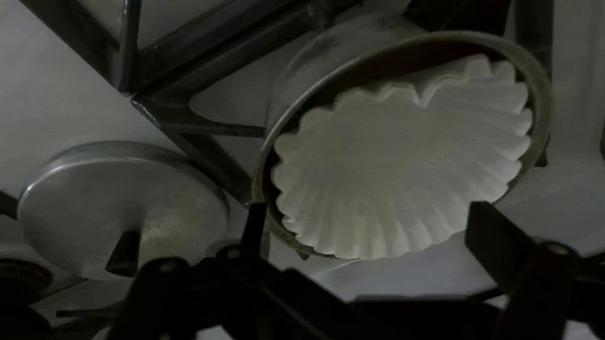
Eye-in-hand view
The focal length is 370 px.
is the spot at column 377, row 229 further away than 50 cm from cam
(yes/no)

No

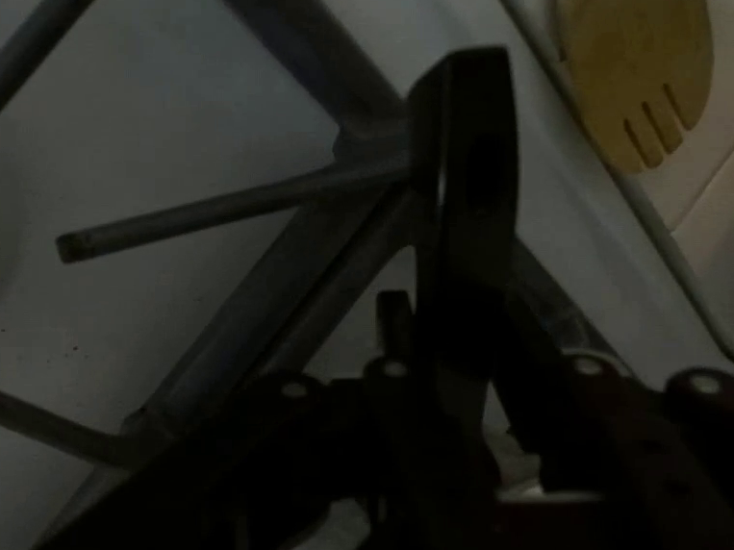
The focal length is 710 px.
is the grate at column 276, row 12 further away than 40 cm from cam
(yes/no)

No

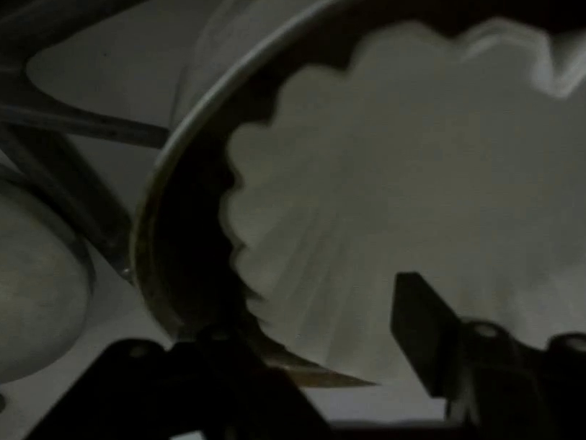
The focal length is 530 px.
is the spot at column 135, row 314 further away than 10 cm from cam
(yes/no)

Yes

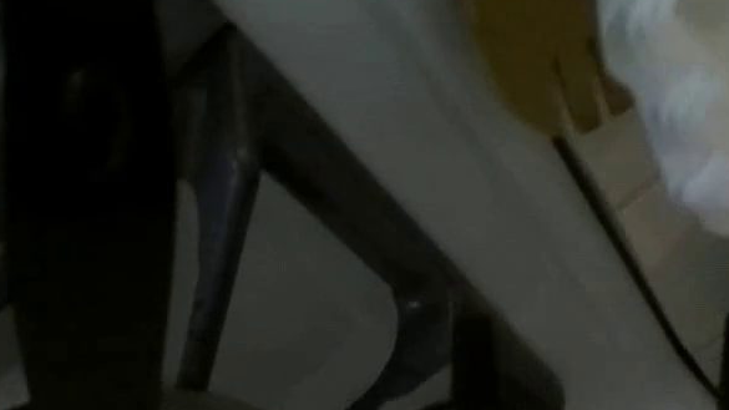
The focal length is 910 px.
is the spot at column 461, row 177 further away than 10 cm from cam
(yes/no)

Yes

